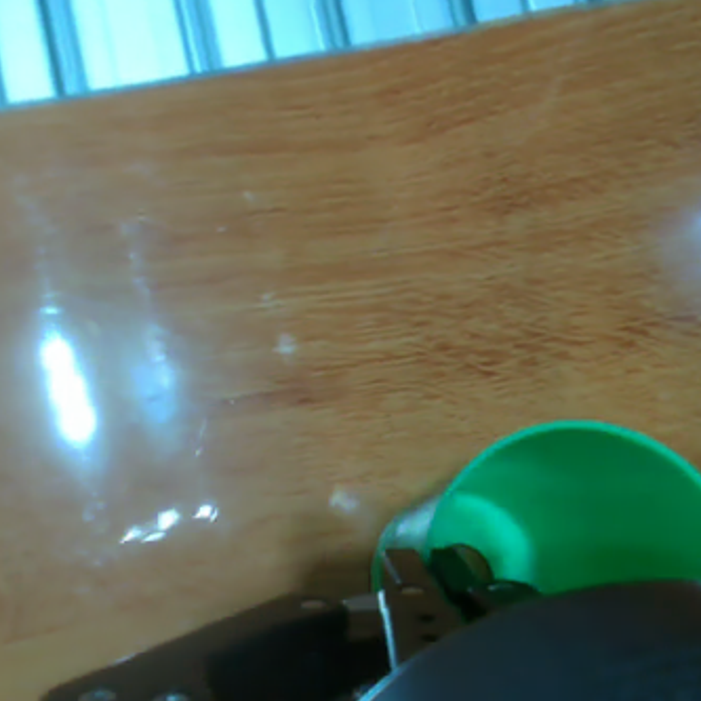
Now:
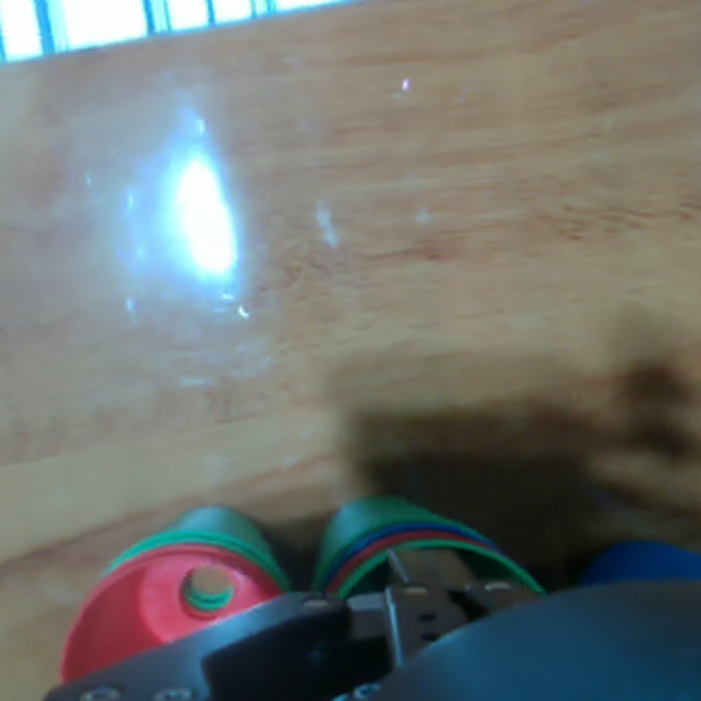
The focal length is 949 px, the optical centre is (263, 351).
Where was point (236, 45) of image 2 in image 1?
[34, 131]
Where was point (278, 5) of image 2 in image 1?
[90, 82]
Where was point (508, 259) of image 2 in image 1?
[400, 403]
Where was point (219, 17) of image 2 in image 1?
[11, 97]
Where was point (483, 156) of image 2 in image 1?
[361, 270]
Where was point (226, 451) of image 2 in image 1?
[16, 683]
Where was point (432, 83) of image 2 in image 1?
[292, 178]
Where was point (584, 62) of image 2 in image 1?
[482, 151]
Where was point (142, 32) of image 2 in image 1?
out of view
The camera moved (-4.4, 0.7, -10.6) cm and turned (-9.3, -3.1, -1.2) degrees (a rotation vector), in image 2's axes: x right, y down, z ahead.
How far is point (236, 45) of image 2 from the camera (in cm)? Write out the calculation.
Match in image 1: (34, 131)
Lens distortion: small
Corrected for the turn = (34, 131) rotated by (9.3, 3.1, 1.2) degrees = (84, -40)
Shift in x = 84 - 236 = -152 px
Pixels from centre = 84 - 263 = -179 px
Depth = (focal length * move right - pixels from centre * move ahead) / shift = (949 * (-4.4) - (-179) * (-10.6)) / (-152) = (-4175.6 - 1897.4) / (-152) = -6073 / (-152) = 40.0 cm
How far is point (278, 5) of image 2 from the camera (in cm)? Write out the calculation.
Match in image 1: (90, 82)
Lens distortion: small
Corrected for the turn = (90, 82) rotated by (9.3, 3.1, 1.2) degrees = (141, -94)
Shift in x = 141 - 278 = -137 px
Pixels from centre = 141 - 263 = -122 px
Depth = (focal length * move right - pixels from centre * move ahead) / shift = (949 * (-4.4) - (-122) * (-10.6)) / (-137) = (-4175.6 - 1293.2) / (-137) = -5468.8 / (-137) = 39.9 cm
